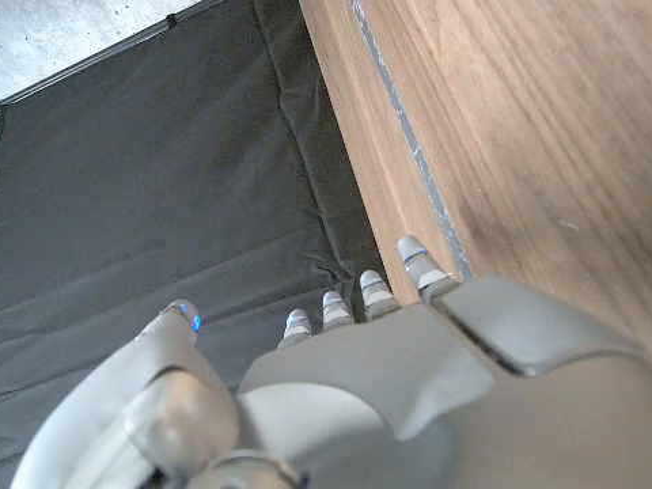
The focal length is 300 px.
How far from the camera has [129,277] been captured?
21.08 inches

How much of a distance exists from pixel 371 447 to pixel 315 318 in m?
0.437

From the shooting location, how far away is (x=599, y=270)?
13.3cm

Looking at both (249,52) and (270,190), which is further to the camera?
(249,52)

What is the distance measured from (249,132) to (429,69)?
0.485 m

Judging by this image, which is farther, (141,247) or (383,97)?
(141,247)

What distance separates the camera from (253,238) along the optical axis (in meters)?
0.541

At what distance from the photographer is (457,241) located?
239 millimetres

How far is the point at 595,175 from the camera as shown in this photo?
0.125 m

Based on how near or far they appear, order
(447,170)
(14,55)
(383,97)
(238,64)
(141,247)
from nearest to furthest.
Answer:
(447,170), (383,97), (141,247), (238,64), (14,55)

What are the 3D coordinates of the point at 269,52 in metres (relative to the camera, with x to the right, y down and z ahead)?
(-0.137, -0.414, 0.708)

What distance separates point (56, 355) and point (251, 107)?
1.934 ft

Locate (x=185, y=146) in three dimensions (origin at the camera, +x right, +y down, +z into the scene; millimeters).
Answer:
(-313, -200, 638)

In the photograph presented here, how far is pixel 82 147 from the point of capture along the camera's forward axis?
0.677 m

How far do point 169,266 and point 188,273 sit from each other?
0.145 ft

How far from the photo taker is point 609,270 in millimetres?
129

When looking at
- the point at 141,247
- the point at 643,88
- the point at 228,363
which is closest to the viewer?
the point at 643,88

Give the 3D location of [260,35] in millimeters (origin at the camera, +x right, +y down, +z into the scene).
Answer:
(-165, -465, 731)

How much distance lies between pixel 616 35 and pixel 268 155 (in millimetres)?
547

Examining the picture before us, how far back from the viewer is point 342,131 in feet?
1.874

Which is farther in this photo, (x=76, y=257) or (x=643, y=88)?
(x=76, y=257)

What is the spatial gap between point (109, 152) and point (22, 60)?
522 mm

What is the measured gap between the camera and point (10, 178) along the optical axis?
0.667 m
